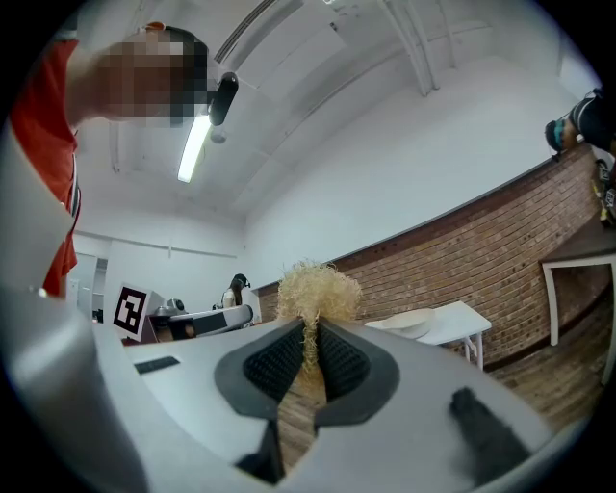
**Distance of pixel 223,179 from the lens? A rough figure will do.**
231 cm.

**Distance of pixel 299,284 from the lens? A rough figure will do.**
11 cm.

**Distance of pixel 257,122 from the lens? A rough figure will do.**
160 cm.

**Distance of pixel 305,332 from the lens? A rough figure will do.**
10 cm.

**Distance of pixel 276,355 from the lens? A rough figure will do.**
7 cm.

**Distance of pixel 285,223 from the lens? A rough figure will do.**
228 cm.

